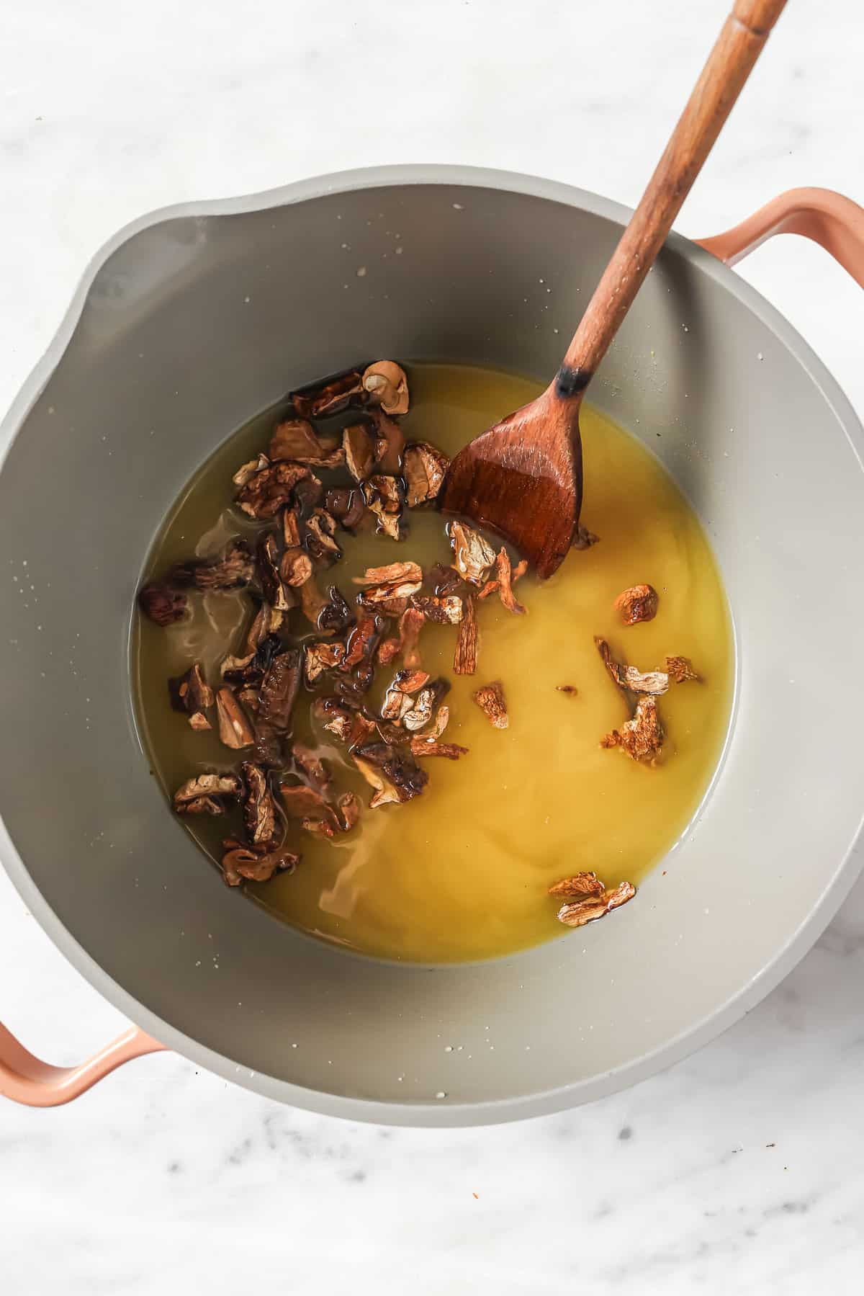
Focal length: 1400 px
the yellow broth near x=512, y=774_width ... 209 millimeters
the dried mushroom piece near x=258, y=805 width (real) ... 11 millimeters
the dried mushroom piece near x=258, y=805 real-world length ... 29 millimeters
